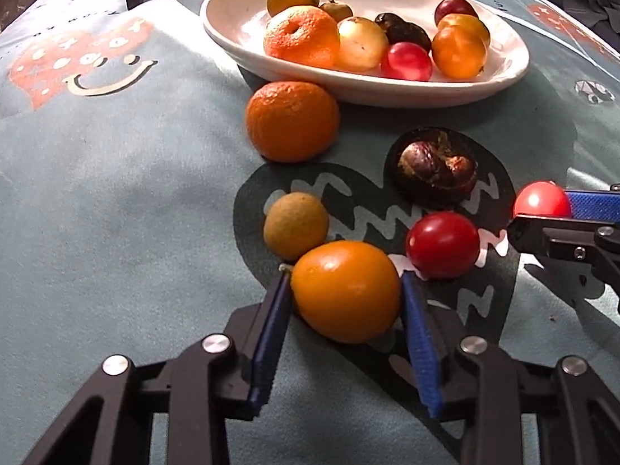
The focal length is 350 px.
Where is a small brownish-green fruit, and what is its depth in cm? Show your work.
Pixel: (296, 226)
Edges: (263, 225), (329, 229)
Span in pixels = sqrt((329 - 263)**2 + (229 - 225)**2) = 66 px
Physical span ~ 2.6 cm
Depth = focal length * physical span / span in pixels = 350 * 2.6 / 66 = 13.8 cm
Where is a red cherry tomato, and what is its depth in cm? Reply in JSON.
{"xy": [442, 245], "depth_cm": 12.8}
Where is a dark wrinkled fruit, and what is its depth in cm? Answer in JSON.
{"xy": [436, 167], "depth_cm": 15.1}
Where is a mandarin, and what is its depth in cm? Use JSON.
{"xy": [292, 120], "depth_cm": 15.1}
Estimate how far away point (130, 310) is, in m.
0.114
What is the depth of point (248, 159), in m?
0.170
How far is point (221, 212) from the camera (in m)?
0.150
